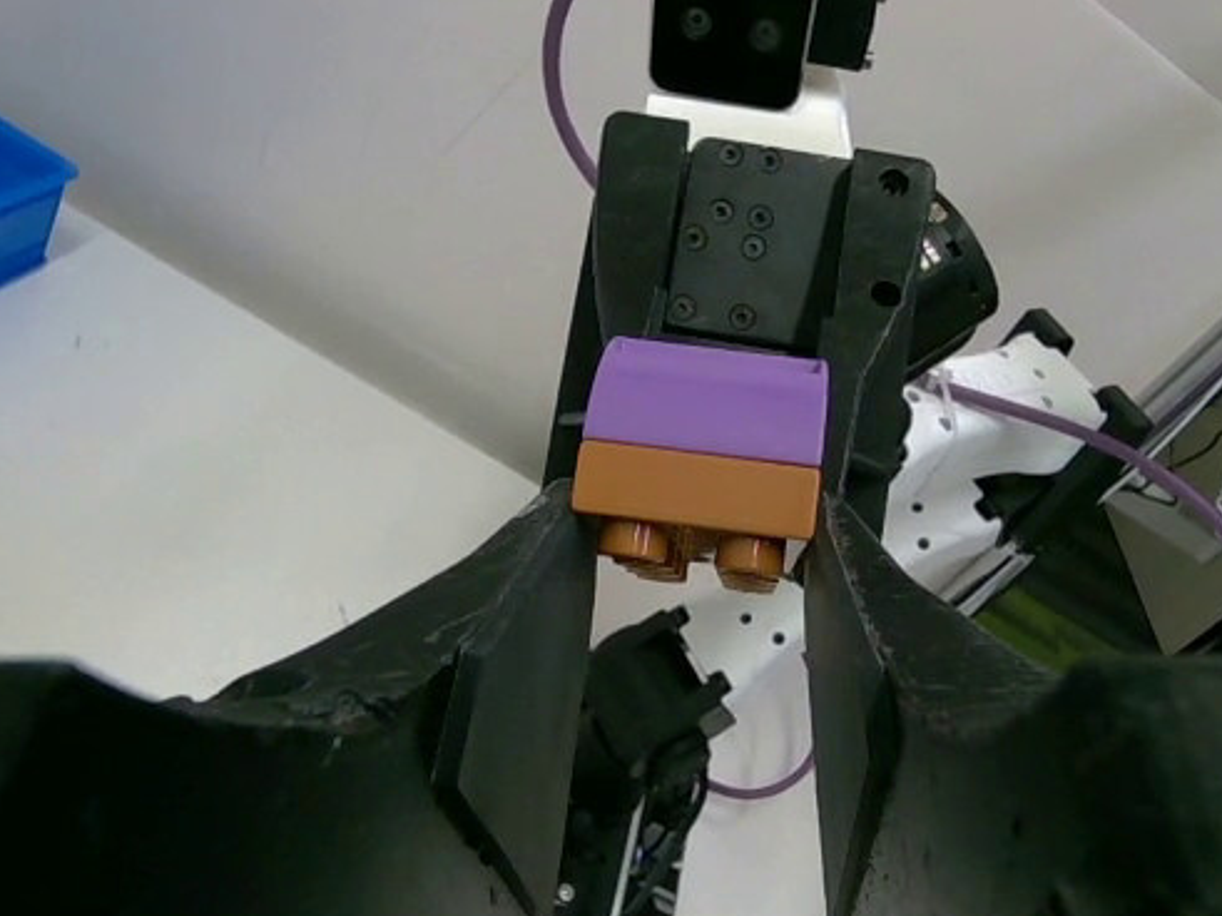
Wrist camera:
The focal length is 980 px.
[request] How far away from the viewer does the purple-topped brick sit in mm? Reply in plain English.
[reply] The distance from the camera to the purple-topped brick is 133 mm.
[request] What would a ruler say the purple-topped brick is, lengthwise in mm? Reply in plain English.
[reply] The estimated length of the purple-topped brick is 32 mm.
